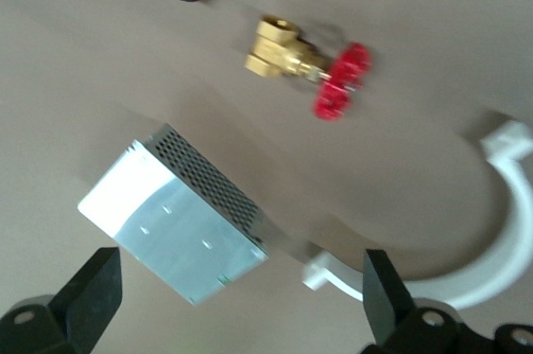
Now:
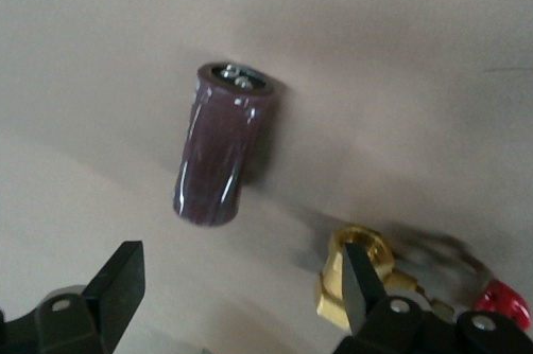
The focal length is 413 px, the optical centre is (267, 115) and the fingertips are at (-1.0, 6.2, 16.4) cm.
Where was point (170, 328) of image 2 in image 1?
[141, 105]
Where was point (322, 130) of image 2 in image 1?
out of view
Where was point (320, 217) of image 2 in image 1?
[253, 11]
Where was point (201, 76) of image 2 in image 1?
out of view
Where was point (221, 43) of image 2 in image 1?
out of view
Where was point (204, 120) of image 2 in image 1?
out of view
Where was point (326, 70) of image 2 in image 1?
out of view
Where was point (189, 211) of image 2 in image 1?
out of view
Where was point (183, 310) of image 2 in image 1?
[152, 89]
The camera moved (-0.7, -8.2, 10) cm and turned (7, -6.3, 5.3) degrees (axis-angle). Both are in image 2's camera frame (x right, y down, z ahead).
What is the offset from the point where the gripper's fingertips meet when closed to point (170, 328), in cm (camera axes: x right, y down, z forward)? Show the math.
Match in image 1: (141, 105)
Lens distortion: small
Without the rotation = (141, 105) rotated by (-7, 6.3, -5.3) degrees = (191, 165)
Parallax in y = 165 − 328 = -163 px
Pixels from centre = 165 − 115 = 50 px
Depth = (focal length × move down − pixels from centre × move ahead) ÷ parallax = (413 × (-8.2) − 50 × 10) ÷ (-163) = (-3386.6 − 500) ÷ (-163) = -3886.6 ÷ (-163) = 23.8 cm
Right of the camera = (x − centre x) × depth ÷ focal length = (170 − 267) × 23.8 ÷ 413 = -5.6 cm
Down from the camera = (y − centre y) × depth ÷ focal length = (328 − 115) × 23.8 ÷ 413 = 12.3 cm
Offset = (right, down, depth) − fingertips = (-5.6, 12.3, 23.8) − (-1.0, 6.2, 16.4) = (-4.6, 6.1, 7.4) cm
Between the fingers? no
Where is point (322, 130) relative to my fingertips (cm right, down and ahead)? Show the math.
Match in image 1: out of view, so can't triangulate
Estimated depth ≈ 16.9 cm
Right of the camera = (x − centre x) × depth ÷ focal length = (322 − 267) × 16.9 ÷ 413 = 2.3 cm
Down from the camera = (y − centre y) × depth ÷ focal length = (130 − 115) × 16.9 ÷ 413 = 0.6 cm
Offset = (right, down, depth) − fingertips = (2.3, 0.6, 16.9) − (-1.0, 6.2, 16.4) = (3.3, -5.6, 0.5) cm
Between the fingers? no
